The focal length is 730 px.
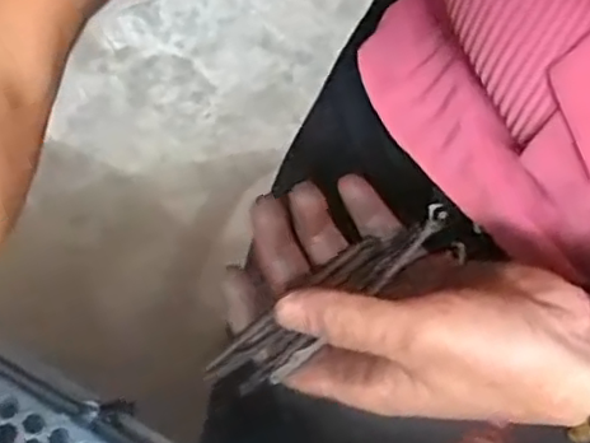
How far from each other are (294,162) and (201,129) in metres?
0.559

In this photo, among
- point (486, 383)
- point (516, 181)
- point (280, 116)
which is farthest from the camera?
point (280, 116)

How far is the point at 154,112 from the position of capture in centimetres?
103.4

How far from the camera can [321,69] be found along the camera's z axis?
1073mm

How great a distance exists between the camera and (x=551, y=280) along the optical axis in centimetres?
28.1

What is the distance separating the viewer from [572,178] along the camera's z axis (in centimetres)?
28.6

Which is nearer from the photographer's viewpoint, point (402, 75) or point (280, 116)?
point (402, 75)

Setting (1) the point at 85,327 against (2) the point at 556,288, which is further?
(1) the point at 85,327

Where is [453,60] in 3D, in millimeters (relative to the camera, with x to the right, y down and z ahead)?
(79, -80, 365)

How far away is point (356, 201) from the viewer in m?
0.311

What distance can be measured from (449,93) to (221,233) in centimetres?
62.8

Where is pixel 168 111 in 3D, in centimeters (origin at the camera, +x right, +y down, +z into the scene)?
(-18.2, -15.8, 103.8)

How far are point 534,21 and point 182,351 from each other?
0.699 meters

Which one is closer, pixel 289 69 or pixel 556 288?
pixel 556 288

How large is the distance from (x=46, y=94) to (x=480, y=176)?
0.215m

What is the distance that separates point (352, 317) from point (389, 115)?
15.2cm

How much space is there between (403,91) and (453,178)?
0.052 metres

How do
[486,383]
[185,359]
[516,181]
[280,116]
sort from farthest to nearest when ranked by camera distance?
[280,116] > [185,359] > [516,181] > [486,383]

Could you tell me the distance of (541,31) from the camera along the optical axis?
25.4cm

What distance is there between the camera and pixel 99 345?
866mm

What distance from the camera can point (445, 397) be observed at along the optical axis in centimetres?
26.0

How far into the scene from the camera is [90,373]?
0.844m

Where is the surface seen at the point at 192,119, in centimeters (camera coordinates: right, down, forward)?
(-14.7, -14.7, 104.1)
